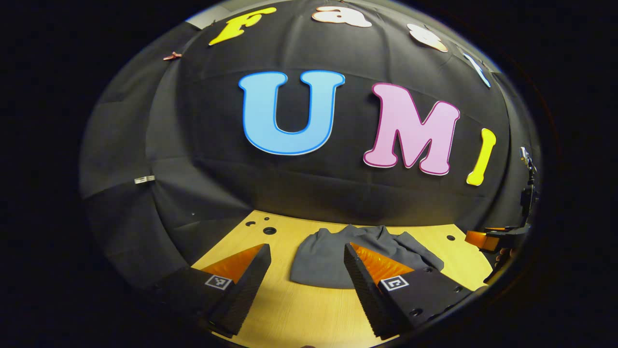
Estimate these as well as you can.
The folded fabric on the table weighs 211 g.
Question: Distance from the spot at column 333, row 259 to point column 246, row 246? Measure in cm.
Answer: About 28.7 cm.

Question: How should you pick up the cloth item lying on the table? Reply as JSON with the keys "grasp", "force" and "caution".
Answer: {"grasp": "pinch a raised fold or edge of the fabric between both fingers", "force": "gentle but firm enough that the fabric doesn't slip", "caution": "avoid pressing the fingertips hard into the tabletop"}

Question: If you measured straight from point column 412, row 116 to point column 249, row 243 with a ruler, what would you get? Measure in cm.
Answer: About 71.4 cm.

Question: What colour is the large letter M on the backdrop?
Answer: The letter M is pink.

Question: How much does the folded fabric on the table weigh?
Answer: 211 g.

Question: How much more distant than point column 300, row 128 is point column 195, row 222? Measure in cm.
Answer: About 10.2 cm.

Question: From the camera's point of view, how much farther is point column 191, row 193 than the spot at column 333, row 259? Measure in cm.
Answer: About 13.3 cm.

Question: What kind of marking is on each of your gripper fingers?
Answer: Each finger has a small square black-and-white marker, like a fiducial tag.

